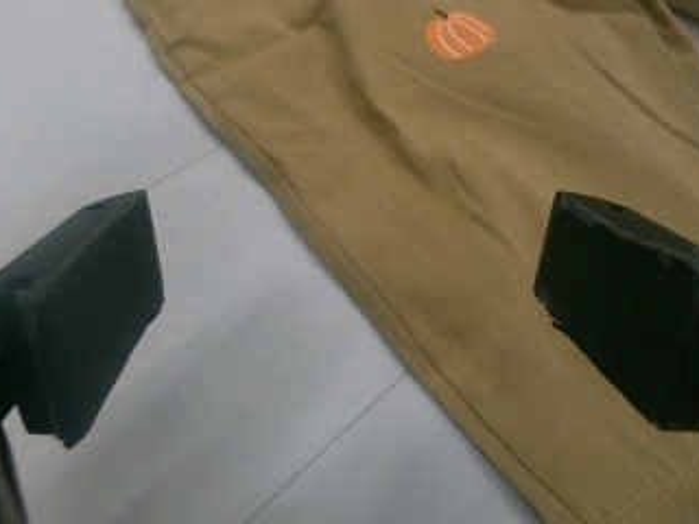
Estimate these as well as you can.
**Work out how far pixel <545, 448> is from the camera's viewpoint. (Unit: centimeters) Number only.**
13.4

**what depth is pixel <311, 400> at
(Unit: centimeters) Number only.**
12.7

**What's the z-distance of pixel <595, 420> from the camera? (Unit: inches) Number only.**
5.5

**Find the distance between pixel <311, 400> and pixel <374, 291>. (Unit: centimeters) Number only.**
3.7

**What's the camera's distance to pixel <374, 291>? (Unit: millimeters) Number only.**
143

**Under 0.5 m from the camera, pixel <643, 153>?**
yes

